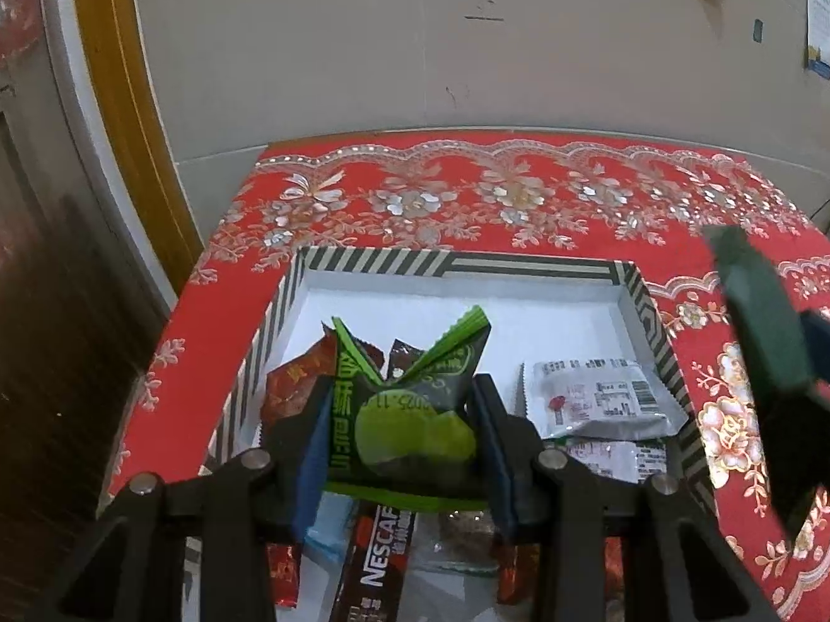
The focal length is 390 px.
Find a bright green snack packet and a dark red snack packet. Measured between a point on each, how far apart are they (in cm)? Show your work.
Bright green snack packet: at (402, 435), depth ~ 9.3 cm
Dark red snack packet: at (367, 600), depth ~ 10.5 cm
Difference across the image ~ 7.6 cm
Depth difference = 10.5 - 9.3 = 1.2 cm
Total distance = sqrt(difference across the image**2 + depth difference**2) = sqrt(7.6**2 + 1.2**2) = 7.7 cm
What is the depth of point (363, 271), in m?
0.249
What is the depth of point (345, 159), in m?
0.425
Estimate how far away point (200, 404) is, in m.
0.198
